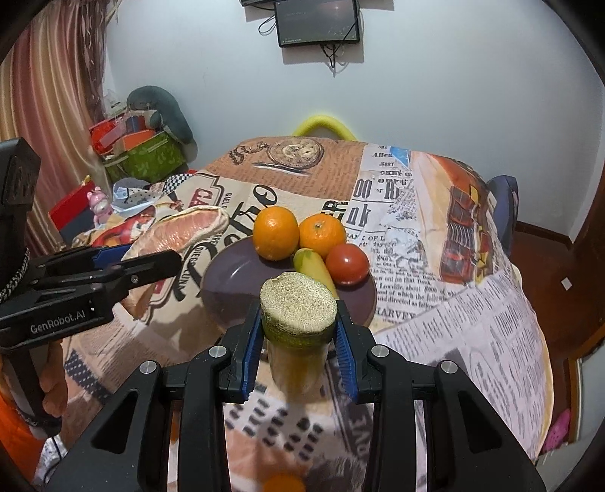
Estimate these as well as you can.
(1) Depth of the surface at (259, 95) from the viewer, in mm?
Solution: approximately 1085 mm
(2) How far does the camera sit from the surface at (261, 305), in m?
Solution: approximately 0.105 m
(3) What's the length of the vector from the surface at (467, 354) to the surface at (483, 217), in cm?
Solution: approximately 31.0 cm
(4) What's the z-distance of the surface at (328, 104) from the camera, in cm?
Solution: approximately 103.8 cm
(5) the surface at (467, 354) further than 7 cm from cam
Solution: yes
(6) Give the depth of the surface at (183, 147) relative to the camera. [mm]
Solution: approximately 1431 mm
